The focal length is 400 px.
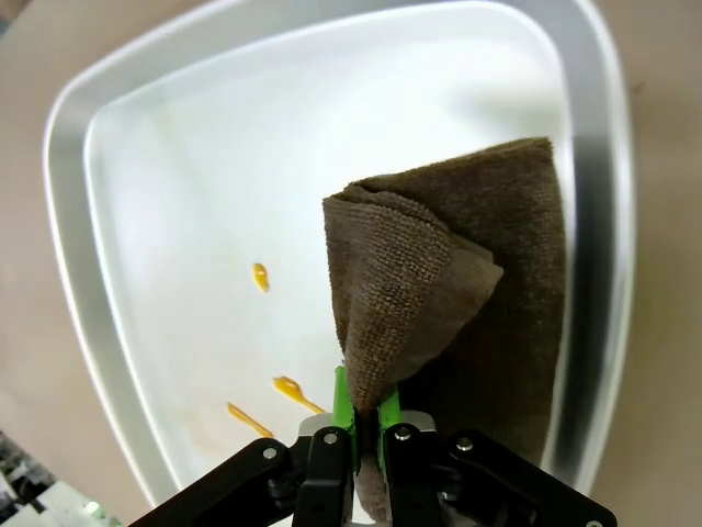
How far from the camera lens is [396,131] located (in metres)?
0.15

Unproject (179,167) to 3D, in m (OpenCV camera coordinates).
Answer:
(-0.088, -0.054, 0.189)

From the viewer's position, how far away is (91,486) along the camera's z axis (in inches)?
15.58

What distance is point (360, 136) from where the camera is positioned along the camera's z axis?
154 mm

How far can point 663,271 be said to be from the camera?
125 millimetres

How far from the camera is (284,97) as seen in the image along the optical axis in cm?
16.0

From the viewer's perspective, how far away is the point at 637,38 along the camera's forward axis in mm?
104

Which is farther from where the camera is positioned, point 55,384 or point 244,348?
point 55,384

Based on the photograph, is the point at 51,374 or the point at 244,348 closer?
the point at 244,348

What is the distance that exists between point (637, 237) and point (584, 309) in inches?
1.41

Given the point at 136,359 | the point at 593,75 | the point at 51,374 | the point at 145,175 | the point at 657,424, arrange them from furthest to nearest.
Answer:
the point at 51,374 > the point at 136,359 > the point at 145,175 > the point at 657,424 > the point at 593,75

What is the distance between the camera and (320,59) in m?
0.15

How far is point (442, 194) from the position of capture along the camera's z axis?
11.4 centimetres

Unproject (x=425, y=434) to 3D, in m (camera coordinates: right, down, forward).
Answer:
(0.020, 0.043, 0.099)

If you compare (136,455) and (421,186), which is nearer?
(421,186)

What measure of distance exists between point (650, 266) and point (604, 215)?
35 millimetres

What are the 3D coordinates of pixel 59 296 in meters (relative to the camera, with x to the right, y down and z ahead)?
(-0.244, 0.021, 0.273)

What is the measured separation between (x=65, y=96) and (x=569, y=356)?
0.30 metres

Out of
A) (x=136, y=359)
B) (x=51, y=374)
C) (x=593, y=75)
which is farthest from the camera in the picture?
(x=51, y=374)

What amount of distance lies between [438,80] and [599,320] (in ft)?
0.36

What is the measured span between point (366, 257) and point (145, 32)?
0.618 ft

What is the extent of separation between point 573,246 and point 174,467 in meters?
0.30

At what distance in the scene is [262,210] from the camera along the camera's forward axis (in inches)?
7.03
